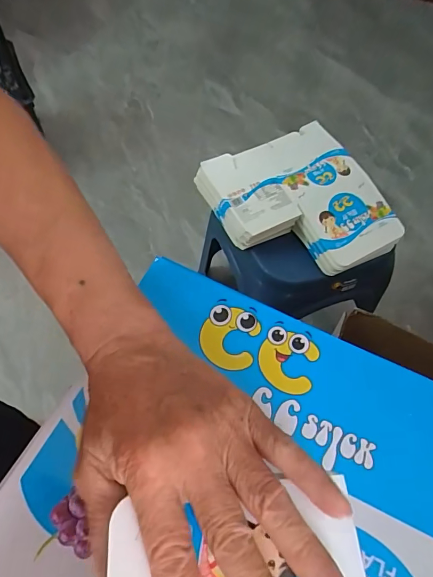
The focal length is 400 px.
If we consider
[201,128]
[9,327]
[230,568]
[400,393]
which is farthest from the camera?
[201,128]

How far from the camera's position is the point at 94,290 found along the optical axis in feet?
0.819

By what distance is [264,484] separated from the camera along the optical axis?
0.188 meters

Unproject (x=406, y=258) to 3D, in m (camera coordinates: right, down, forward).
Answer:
(0.616, -0.096, 1.284)

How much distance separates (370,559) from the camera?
0.255m

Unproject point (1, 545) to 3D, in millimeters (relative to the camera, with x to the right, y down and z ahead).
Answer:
(-136, 164, 252)

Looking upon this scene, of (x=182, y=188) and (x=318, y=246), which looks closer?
(x=318, y=246)

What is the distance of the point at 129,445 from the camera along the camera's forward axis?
0.611ft

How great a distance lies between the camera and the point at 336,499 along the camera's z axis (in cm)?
18.6

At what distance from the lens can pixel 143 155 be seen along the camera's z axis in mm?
1412

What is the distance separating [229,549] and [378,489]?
5.91 inches

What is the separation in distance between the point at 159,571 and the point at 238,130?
1.622 meters

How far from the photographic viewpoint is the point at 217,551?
175mm

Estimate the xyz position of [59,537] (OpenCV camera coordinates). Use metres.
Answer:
(-0.101, 0.160, 0.255)

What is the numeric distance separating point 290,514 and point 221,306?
0.183 meters

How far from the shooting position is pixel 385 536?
26.2 cm

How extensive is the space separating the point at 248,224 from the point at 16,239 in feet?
1.288

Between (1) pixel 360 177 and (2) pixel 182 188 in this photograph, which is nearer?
(1) pixel 360 177

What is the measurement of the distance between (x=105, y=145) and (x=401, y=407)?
1426mm

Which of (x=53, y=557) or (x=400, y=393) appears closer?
(x=53, y=557)

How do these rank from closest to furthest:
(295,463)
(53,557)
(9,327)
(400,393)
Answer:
1. (295,463)
2. (53,557)
3. (400,393)
4. (9,327)

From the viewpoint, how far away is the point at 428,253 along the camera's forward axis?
4.106ft

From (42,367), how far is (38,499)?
29.15 inches
